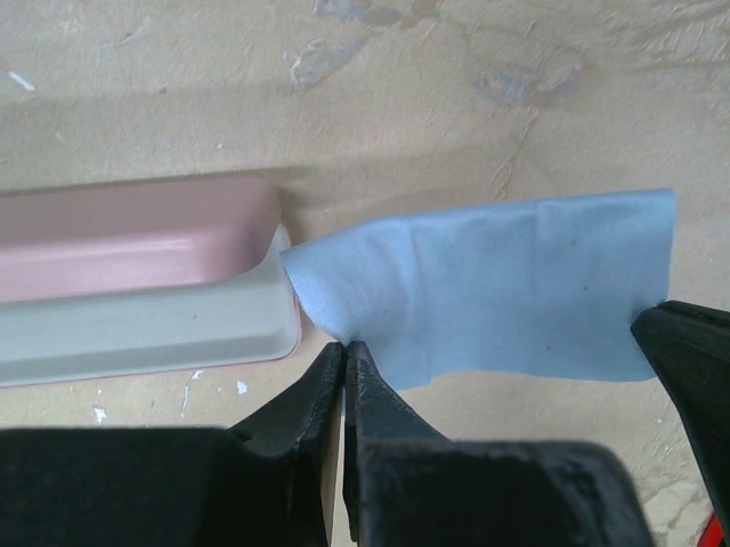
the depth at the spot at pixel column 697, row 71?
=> 0.188 m
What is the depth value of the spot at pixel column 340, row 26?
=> 0.174 m
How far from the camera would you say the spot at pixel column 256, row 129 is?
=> 0.183 m
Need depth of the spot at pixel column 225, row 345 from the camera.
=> 0.209 m
